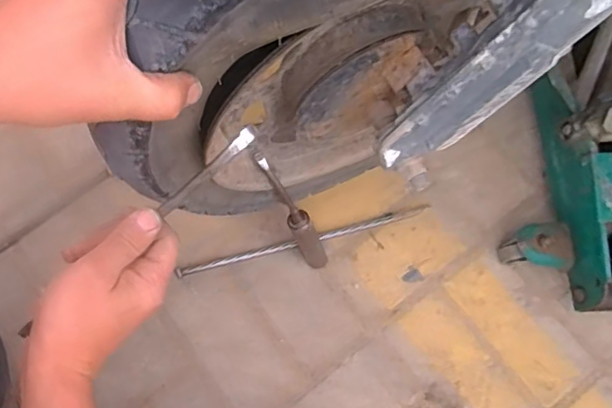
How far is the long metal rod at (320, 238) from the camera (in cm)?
67.3
